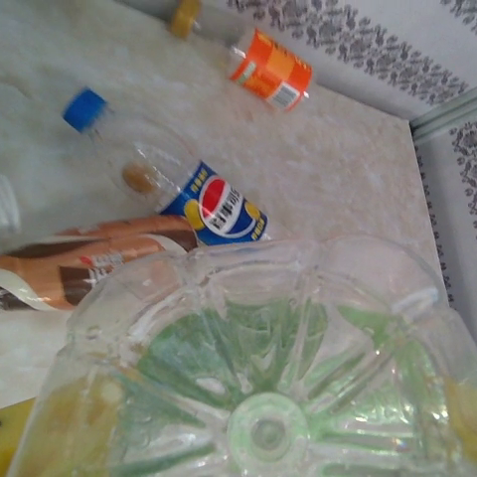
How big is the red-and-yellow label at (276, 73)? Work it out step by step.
Actual size ≈ 7.4 cm
Opposite edges: (246, 55), (305, 92)
Size in pixels = sqrt((305 - 246)^2 + (92 - 55)^2) = 70 px
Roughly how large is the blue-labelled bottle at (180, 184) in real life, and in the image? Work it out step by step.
Actual size ≈ 16.8 cm
Opposite edges: (71, 102), (254, 240)
Size in pixels = sqrt((254 - 71)^2 + (240 - 102)^2) = 229 px
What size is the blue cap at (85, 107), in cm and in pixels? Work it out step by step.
Actual size ≈ 2.9 cm
Opposite edges: (70, 125), (96, 94)
Size in pixels = sqrt((96 - 70)^2 + (125 - 94)^2) = 40 px
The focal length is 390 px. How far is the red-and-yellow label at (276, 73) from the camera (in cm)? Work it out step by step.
Distance = focal length * actual size / size in pixels = 390 * 7.4 / 70 = 41.2 cm
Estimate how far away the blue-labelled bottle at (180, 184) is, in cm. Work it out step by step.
Distance = focal length * actual size / size in pixels = 390 * 16.8 / 229 = 28.6 cm
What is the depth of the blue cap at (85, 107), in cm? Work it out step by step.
Distance = focal length * actual size / size in pixels = 390 * 2.9 / 40 = 28.3 cm
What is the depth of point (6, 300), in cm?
22.7
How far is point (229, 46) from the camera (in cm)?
44.3
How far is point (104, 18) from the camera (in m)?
0.352
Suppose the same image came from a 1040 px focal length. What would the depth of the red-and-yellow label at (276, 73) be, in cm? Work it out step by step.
Distance = focal length * actual size / size in pixels = 1040 * 7.4 / 70 = 109.9 cm
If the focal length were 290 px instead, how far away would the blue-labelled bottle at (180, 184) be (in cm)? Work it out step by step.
Distance = focal length * actual size / size in pixels = 290 * 16.8 / 229 = 21.3 cm
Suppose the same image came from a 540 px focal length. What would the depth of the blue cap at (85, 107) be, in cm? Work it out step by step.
Distance = focal length * actual size / size in pixels = 540 * 2.9 / 40 = 39.1 cm
